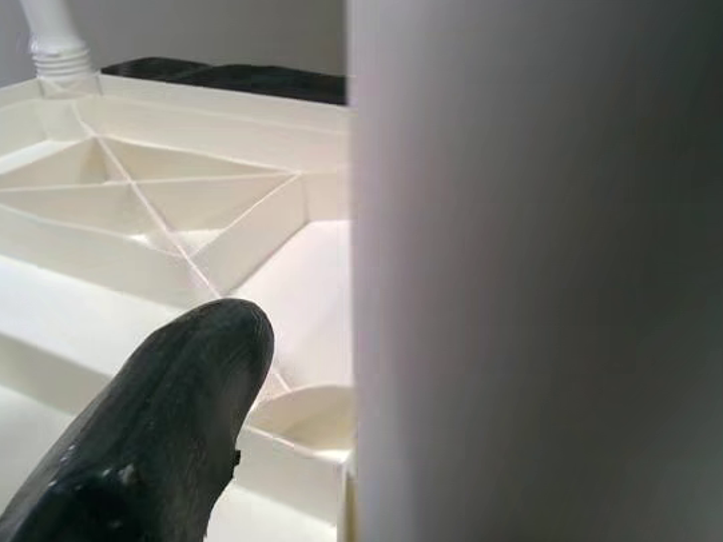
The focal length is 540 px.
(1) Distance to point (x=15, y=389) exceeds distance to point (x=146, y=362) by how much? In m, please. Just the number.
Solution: 0.158
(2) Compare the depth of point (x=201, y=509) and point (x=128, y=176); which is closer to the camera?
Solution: point (x=201, y=509)
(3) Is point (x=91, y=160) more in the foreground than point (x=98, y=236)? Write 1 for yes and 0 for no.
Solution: 0
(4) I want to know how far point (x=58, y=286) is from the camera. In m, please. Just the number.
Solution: 0.290
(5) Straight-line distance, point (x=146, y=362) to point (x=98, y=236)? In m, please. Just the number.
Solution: 0.220
